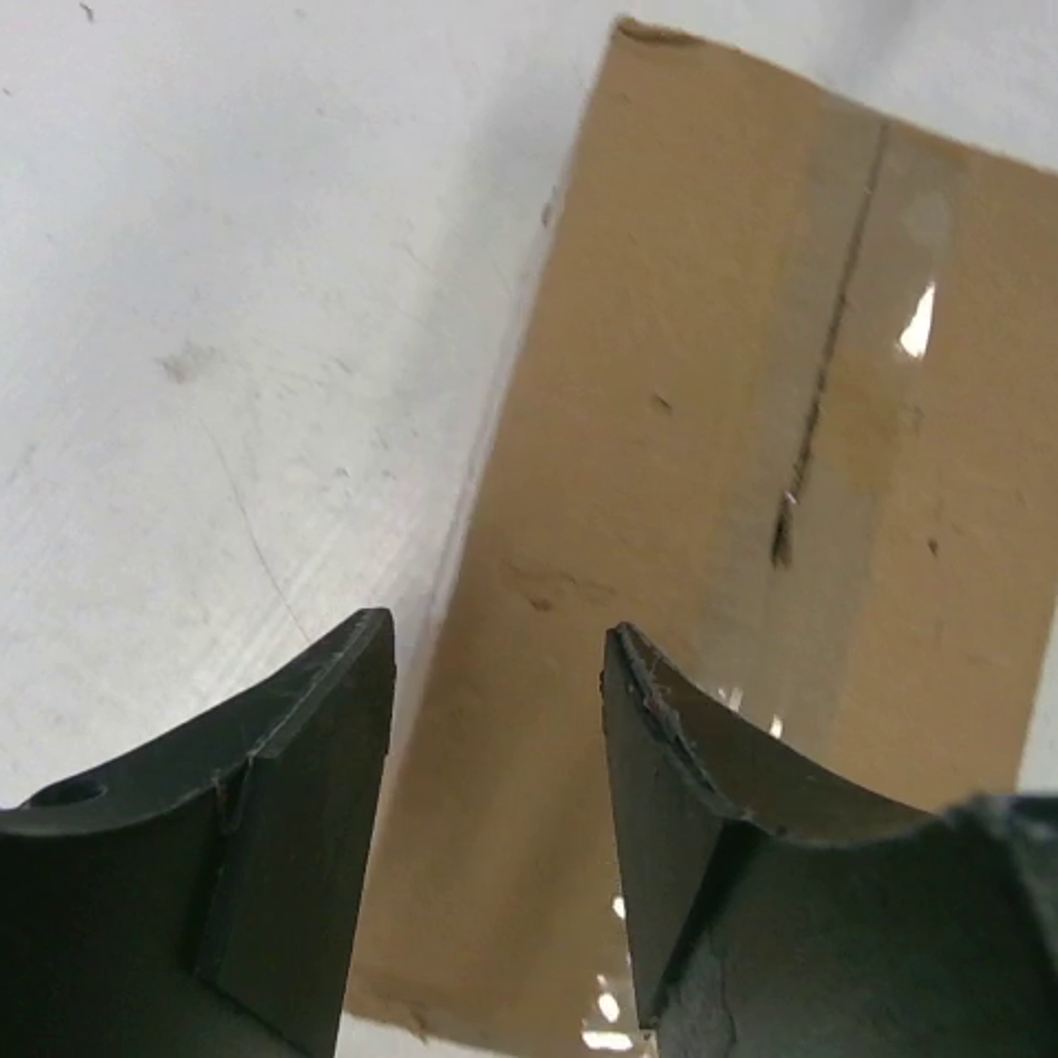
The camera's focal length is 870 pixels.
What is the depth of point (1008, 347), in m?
0.24
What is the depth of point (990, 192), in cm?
24.3
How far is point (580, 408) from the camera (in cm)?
21.8
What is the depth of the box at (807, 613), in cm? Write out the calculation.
Actual size ≈ 15.9 cm
Opposite edges: (471, 509), (1036, 684)
Apparent size = √((1036 − 471)² + (684 − 509)²) = 591 px
Depth = focal length × actual size ÷ apparent size = 870 × 15.9 ÷ 591 = 23.4 cm
